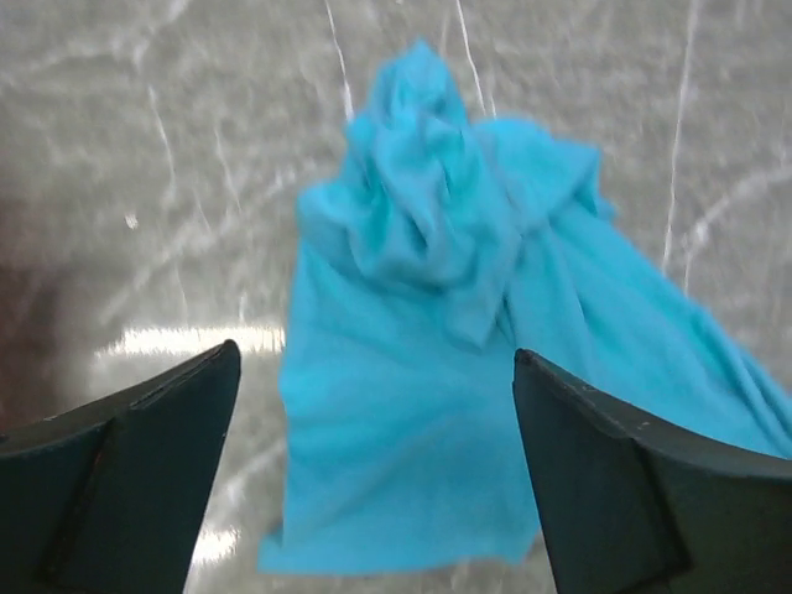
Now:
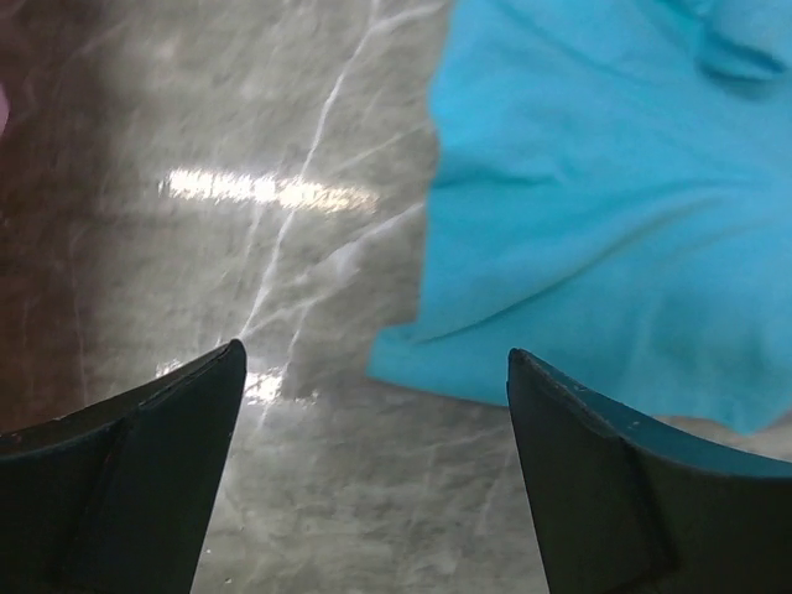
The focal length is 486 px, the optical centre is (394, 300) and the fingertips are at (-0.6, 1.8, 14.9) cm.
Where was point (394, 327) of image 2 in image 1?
[273, 531]
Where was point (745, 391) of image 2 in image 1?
[506, 534]
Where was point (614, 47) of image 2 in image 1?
[392, 330]
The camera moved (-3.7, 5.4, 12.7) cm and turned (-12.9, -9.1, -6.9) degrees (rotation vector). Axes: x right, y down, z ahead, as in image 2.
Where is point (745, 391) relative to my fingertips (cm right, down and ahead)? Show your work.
In image 1: (506, 534)
Lens distortion: small
Without the rotation = (506, 534) rotated by (12.9, 9.1, 6.9) degrees = (556, 433)
Parallax in x = 556 - 745 = -189 px
Pixels from centre = 556 - 394 = 162 px
Depth = (focal length × move right - pixels from centre × move ahead) / parallax = (486 × (-3.7) - 162 × 12.7) / (-189) = (-1798.2 - 2057.4) / (-189) = -3855.6 / (-189) = 20.4 cm
Right of the camera ≈ 15.0 cm
Down from the camera ≈ 3.9 cm
From the fingertips = (right, down, depth) - fingertips = (15.0, 3.9, 20.4) - (-0.6, 1.8, 14.9) = (15.6, 2.1, 5.5) cm
Between the fingers? no
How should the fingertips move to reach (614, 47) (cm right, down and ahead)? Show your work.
In image 1: (392, 330)
Lens distortion: small
Without the rotation = (392, 330) rotated by (12.9, 9.1, 6.9) degrees = (473, 224)
Parallax in y = 224 - 47 = 177 px
Pixels from centre = 224 - 300 = -76 px
Depth = (focal length × move down - pixels from centre × move ahead) / parallax = (486 × 5.4 - (-76) × 12.7) / 177 = (2624.4 - (-965.2)) / 177 = 3589.6 / 177 = 20.3 cm
Right of the camera ≈ 9.3 cm
Down from the camera ≈ -10.7 cm
From the fingertips = (right, down, depth) - fingertips = (9.3, -10.7, 20.3) - (-0.6, 1.8, 14.9) = (9.9, -12.5, 5.4) cm
Between the fingers? no
